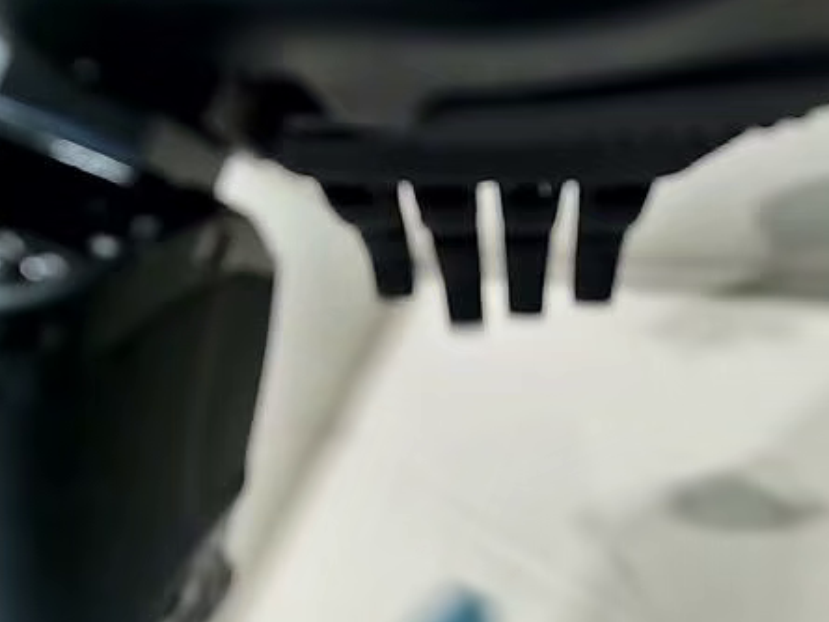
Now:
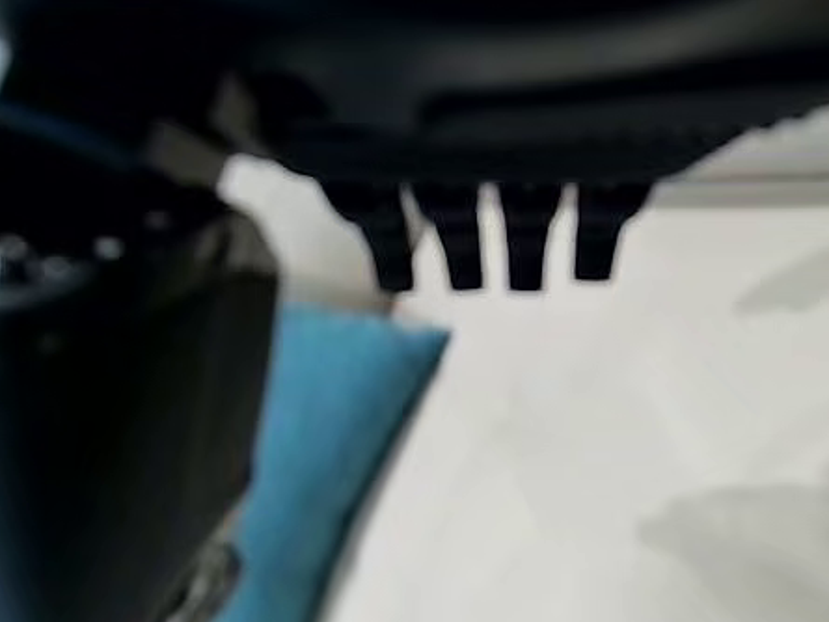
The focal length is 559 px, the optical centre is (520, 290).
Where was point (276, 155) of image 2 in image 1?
on the gripper
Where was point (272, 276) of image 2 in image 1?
on the gripper
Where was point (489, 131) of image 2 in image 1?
on the gripper
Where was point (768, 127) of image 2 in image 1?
on the gripper
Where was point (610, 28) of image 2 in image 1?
on the gripper
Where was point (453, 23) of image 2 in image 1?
on the gripper
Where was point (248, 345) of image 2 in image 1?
on the gripper
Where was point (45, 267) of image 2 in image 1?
on the gripper
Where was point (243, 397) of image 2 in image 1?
on the gripper
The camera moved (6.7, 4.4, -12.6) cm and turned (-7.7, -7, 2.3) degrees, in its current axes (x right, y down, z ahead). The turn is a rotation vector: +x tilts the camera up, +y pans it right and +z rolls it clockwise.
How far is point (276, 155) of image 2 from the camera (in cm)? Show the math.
Match in image 1: it moves with the camera, so can't triangulate
Depth by eye ≈ 7.1 cm
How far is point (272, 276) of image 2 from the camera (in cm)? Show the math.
Match in image 1: it moves with the camera, so can't triangulate
Depth by eye ≈ 7.6 cm
